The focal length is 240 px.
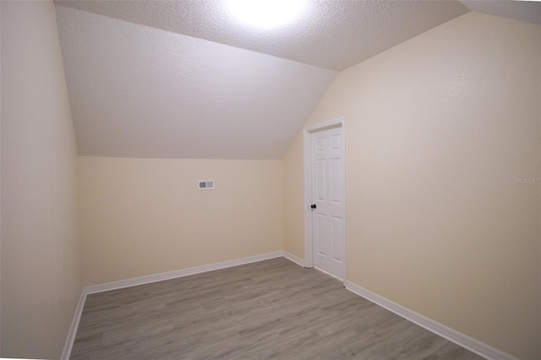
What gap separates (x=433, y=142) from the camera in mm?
2188

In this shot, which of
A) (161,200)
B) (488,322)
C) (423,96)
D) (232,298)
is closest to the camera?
(488,322)

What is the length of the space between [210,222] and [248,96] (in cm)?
196

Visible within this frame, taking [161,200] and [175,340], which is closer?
[175,340]

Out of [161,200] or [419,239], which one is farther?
[161,200]

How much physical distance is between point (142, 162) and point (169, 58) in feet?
5.04

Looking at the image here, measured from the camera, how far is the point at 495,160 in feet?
5.97

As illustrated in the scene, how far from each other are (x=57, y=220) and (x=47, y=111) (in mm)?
791

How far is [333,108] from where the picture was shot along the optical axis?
320 cm

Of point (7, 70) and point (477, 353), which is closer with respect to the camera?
point (7, 70)

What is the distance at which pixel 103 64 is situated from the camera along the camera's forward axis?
88.2 inches

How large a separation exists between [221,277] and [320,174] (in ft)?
6.73

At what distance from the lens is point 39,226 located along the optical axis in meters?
1.38

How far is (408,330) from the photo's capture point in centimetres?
220

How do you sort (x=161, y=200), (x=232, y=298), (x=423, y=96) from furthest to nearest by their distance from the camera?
(x=161, y=200) → (x=232, y=298) → (x=423, y=96)

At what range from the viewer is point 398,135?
2459 mm

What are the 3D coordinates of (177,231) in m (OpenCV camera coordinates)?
(-1.35, 0.74, 3.50)

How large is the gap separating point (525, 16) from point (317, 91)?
6.51 feet

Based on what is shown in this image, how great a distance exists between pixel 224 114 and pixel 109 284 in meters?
2.63

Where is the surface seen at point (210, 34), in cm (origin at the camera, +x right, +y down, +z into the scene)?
(-55, -133, 221)

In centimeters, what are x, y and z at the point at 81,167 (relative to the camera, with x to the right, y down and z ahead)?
(-232, -15, 298)

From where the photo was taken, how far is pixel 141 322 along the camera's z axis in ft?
7.86

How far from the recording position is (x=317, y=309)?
101 inches
